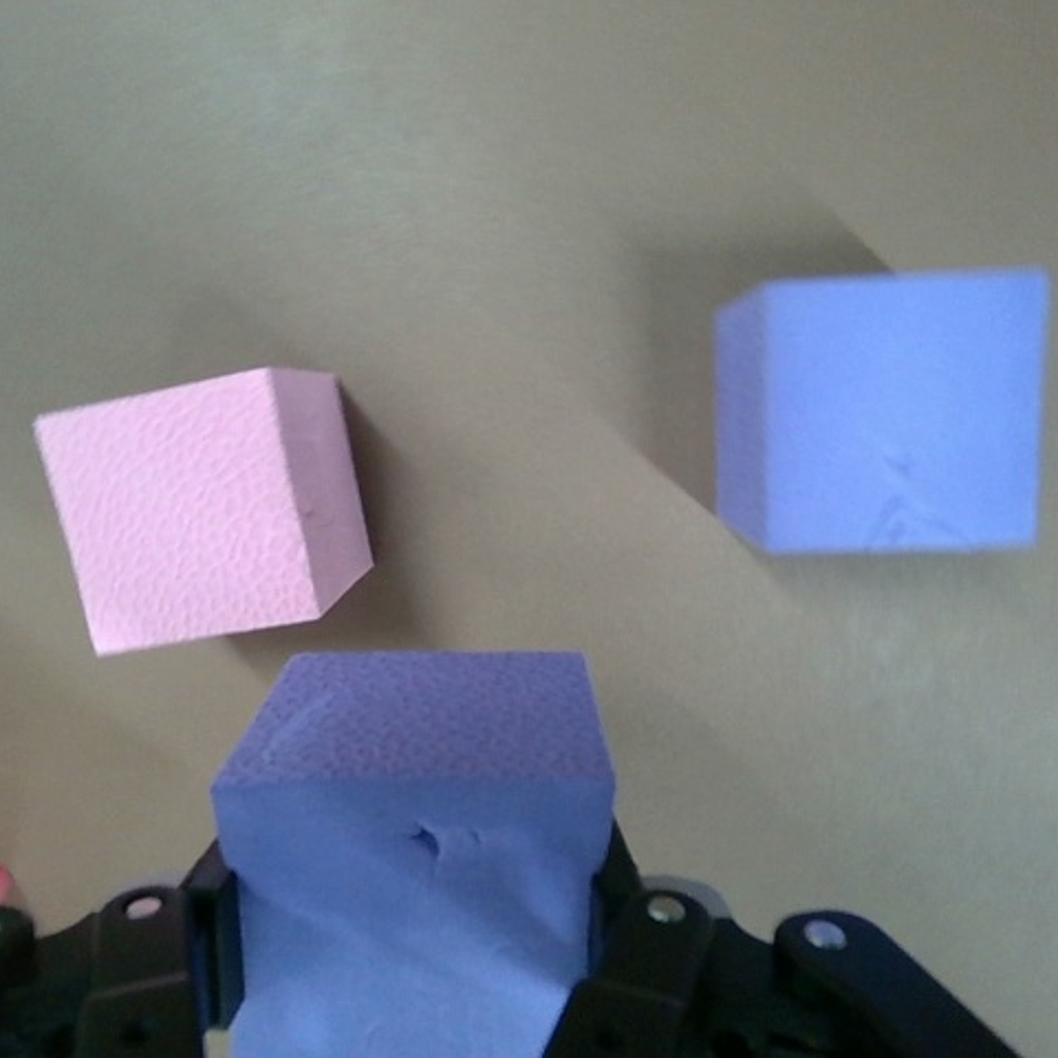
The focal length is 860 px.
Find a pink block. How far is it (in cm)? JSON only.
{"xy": [206, 497], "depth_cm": 20.3}
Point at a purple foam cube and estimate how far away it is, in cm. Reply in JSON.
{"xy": [878, 395], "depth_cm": 18.9}
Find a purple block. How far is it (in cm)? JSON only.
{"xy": [413, 803], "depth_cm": 12.2}
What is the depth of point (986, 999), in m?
0.27
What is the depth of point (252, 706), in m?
0.28
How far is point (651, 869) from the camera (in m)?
0.28
